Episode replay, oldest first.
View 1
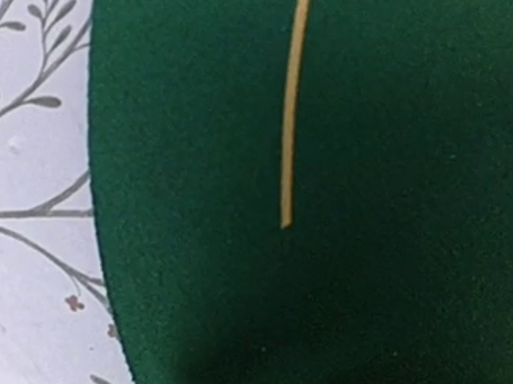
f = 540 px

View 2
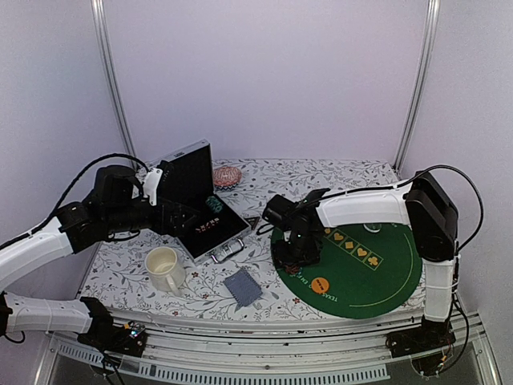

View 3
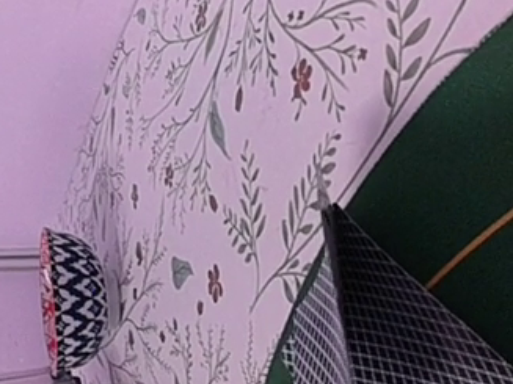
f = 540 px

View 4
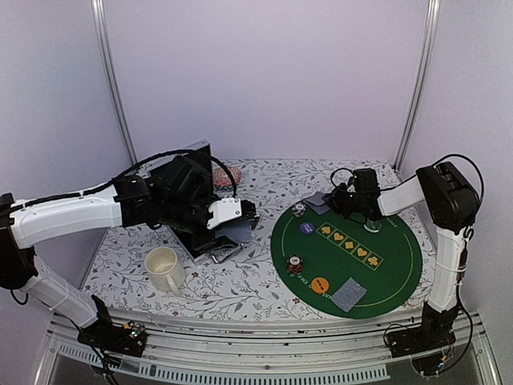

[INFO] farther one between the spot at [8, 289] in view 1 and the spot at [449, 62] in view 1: the spot at [8, 289] in view 1
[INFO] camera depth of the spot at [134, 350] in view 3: 37.5 centimetres
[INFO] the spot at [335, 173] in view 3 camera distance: 16.3 centimetres
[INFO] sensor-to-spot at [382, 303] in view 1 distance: 9.1 centimetres
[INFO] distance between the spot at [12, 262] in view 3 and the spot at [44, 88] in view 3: 46.6 centimetres
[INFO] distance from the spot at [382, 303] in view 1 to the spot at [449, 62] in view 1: 4.3 centimetres
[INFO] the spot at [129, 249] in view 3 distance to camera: 37.8 centimetres
